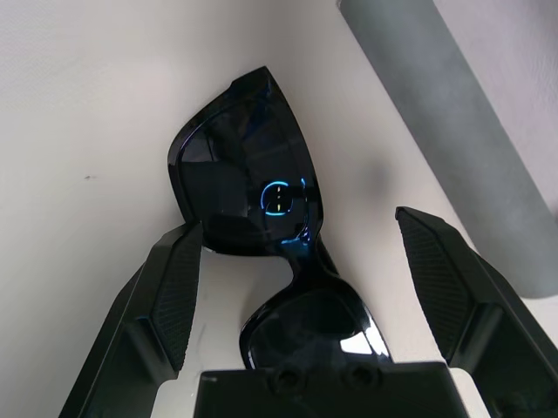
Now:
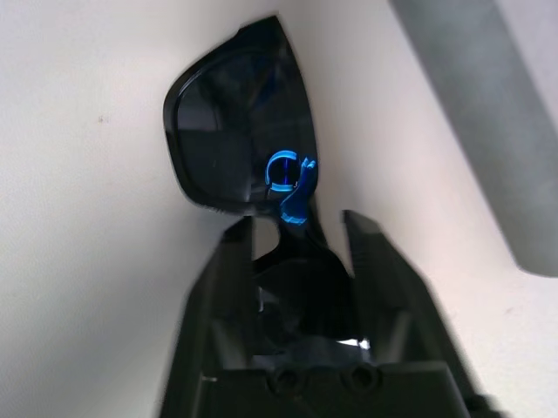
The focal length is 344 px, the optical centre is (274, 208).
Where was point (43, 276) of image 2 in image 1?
[28, 340]
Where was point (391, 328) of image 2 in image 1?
on the gripper
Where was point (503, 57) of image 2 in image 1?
[456, 99]
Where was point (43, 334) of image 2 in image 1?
[31, 398]
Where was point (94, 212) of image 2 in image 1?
[76, 272]
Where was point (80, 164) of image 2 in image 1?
[60, 226]
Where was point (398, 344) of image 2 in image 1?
on the gripper
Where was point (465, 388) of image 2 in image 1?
on the gripper
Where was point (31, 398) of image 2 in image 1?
out of view
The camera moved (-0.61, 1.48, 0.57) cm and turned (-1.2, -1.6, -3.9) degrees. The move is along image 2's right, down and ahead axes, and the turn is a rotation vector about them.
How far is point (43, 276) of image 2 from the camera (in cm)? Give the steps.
Same point in image 1: (28, 340)
Lens distortion: small
Without the rotation = (28, 340) rotated by (1.2, 1.6, 3.9) degrees = (36, 313)
Disparity in y = 313 - 276 = 37 px
Pixels from centre = 313 - 208 = 105 px
Depth = (focal length · move down - pixels from centre · move ahead) / disparity = (344 · 1.48 - 105 · 0.57) / 37 = (509.12 - 59.85) / 37 = 449.27 / 37 = 12.1 cm
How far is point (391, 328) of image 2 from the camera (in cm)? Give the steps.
Same point in image 1: it moves with the camera, so can't triangulate
Depth by eye ≈ 7.9 cm
